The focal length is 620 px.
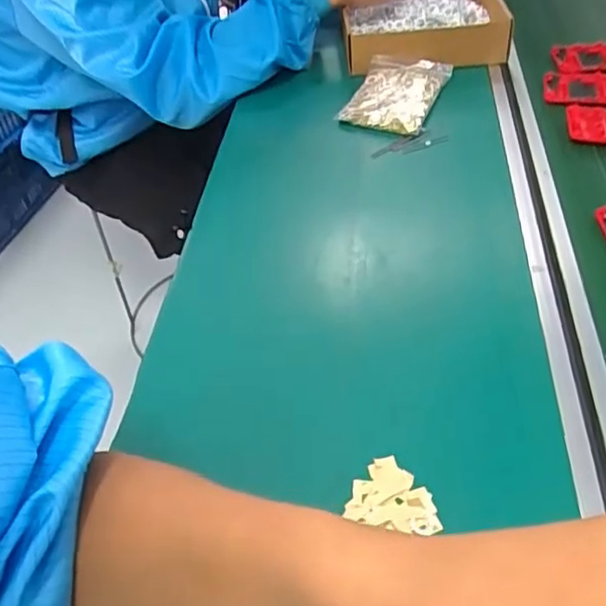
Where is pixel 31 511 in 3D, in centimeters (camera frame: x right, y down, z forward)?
(-10.5, 8.0, 25.3)

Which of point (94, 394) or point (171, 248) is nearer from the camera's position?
point (94, 394)

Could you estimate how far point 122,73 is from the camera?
0.729m

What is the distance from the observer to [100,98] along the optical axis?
2.877 ft

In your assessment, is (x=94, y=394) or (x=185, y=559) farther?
(x=94, y=394)

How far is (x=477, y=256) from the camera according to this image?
75.3 centimetres

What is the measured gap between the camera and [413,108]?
26.17 inches

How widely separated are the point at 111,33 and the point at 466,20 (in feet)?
1.471

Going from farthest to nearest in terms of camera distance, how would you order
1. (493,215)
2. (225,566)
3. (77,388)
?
(493,215)
(77,388)
(225,566)

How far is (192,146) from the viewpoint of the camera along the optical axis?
86.0 centimetres

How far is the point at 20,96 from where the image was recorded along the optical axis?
35.85 inches

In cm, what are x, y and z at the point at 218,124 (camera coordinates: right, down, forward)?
(-11.0, -23.3, 79.7)

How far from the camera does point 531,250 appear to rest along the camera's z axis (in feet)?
1.654

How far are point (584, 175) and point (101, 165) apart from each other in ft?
2.312

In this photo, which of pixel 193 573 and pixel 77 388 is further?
pixel 77 388

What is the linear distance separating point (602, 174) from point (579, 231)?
0.088 m

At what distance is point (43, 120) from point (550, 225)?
771mm

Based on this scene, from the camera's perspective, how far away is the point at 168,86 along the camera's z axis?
738mm

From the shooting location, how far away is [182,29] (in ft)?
2.332

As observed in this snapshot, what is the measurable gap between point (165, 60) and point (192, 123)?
83 millimetres

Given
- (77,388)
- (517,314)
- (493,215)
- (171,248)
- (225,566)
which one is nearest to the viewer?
(225,566)

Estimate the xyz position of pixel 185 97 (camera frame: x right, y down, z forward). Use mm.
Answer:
(-139, -246, 730)

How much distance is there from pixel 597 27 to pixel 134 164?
30.04 inches
